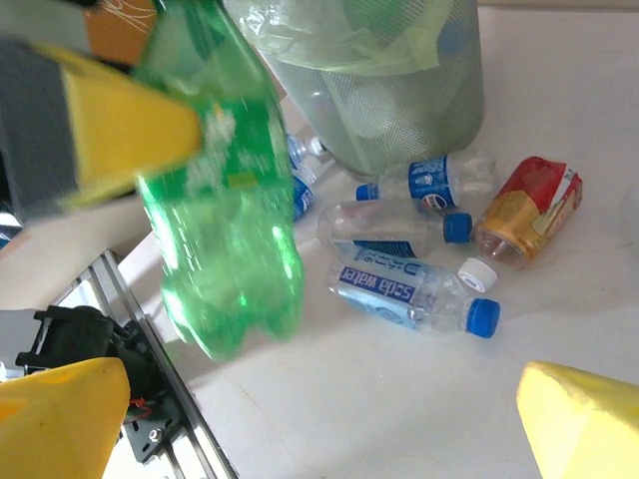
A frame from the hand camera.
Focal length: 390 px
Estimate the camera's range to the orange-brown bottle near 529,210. The depth is 13.3 in.
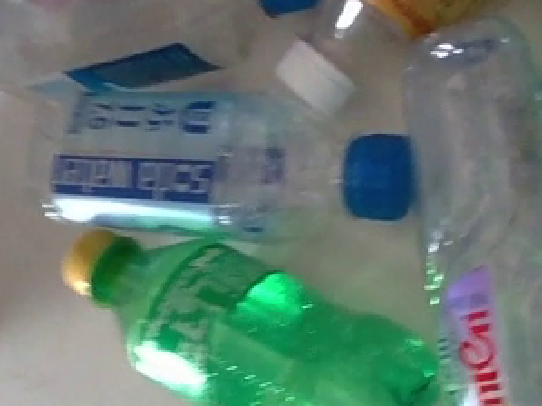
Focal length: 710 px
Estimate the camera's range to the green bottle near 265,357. The depth is 9.7 in.
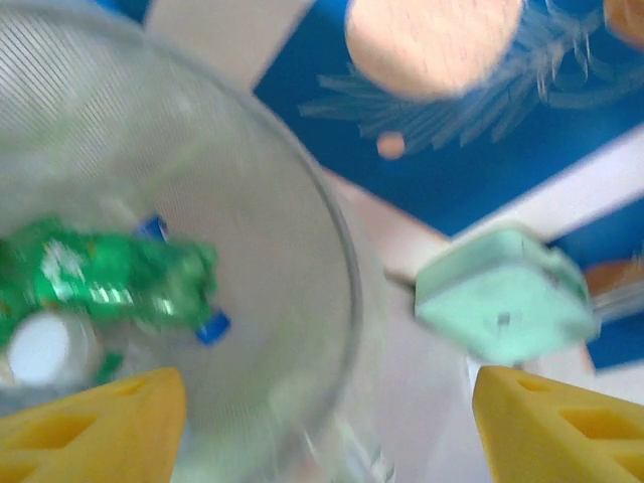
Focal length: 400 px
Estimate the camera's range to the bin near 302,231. The depth is 11.5 in.
